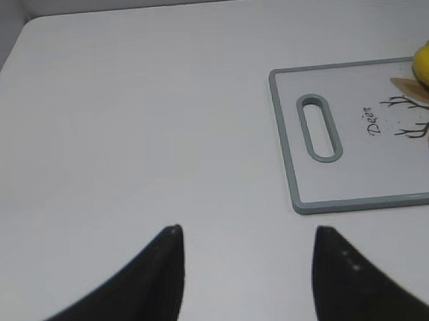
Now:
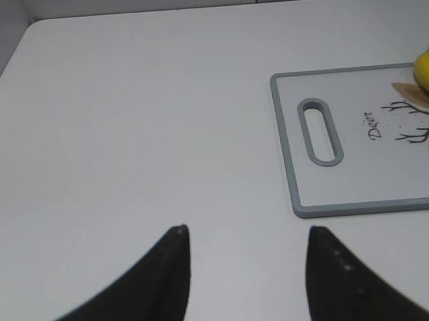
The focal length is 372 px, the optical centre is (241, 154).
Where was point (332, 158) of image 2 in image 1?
[332, 154]
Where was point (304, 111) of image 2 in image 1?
[303, 107]
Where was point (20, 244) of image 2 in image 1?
[22, 244]
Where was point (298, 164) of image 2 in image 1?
[298, 160]
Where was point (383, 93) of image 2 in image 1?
[382, 88]
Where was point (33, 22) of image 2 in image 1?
[29, 19]
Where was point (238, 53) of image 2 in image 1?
[237, 49]
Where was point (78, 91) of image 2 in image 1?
[76, 89]
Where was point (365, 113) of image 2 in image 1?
[364, 108]
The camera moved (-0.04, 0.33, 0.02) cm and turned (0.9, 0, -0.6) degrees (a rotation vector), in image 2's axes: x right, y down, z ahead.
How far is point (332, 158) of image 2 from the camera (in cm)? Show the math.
Same point in image 1: (332, 154)
Lens distortion: small
Without the rotation = (332, 154) rotated by (-0.9, 0, 0.6) degrees = (332, 161)
Parallax in y = 161 - 158 = 3 px, too small to triangulate
Depth ≈ 42.5 cm
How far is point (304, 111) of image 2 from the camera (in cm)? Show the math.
Same point in image 1: (303, 107)
Lens distortion: small
Without the rotation = (303, 107) rotated by (-0.9, 0, 0.6) degrees = (303, 114)
Parallax in y = 114 - 111 = 3 px, too small to triangulate
Depth ≈ 47.8 cm
